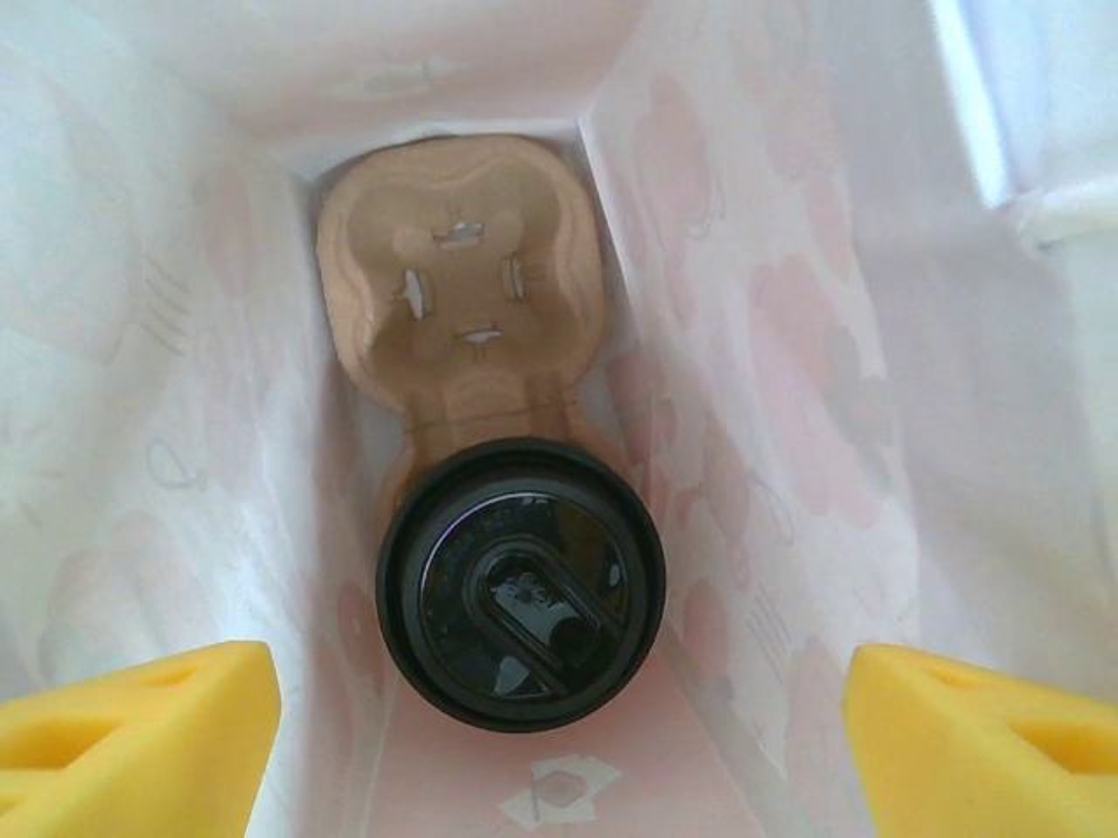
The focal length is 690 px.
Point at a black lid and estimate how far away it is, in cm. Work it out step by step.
Position in the image: (521, 568)
Opposite edges: (521, 439), (521, 730)
Span in pixels = 730 - 439 = 291 px
Actual span ≈ 8.5 cm
Depth = focal length × actual span / span in pixels = 690 × 8.5 / 291 = 20.2 cm
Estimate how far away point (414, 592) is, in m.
0.196
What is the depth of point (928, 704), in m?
0.074
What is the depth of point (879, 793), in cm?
8.5
